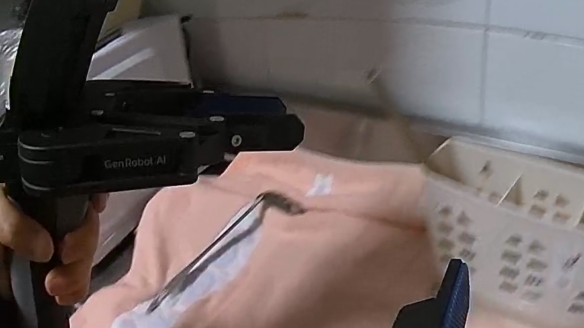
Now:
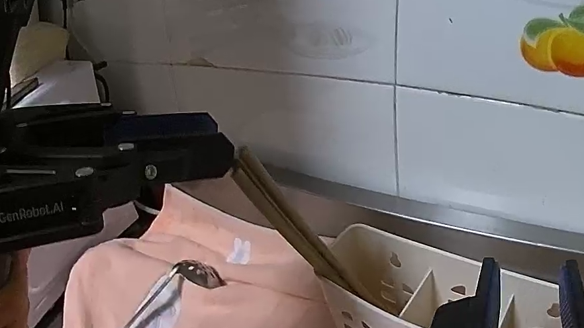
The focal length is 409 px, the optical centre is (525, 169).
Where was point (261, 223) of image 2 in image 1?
[347, 156]
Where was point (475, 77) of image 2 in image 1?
[557, 22]
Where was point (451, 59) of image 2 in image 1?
[536, 7]
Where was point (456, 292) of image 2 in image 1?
[539, 197]
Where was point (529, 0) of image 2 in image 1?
out of view
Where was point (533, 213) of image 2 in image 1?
out of view
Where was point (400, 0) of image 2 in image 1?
out of view
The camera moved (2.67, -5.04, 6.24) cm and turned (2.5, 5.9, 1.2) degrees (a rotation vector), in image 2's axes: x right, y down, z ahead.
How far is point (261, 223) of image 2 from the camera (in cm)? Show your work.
Match in image 1: (347, 156)
Lens distortion: too large to triangulate
Depth by eye ≈ 38.9 cm
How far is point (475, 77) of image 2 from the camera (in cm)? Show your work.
Match in image 1: (557, 22)
Lens distortion: too large to triangulate
Depth by eye ≈ 30.3 cm
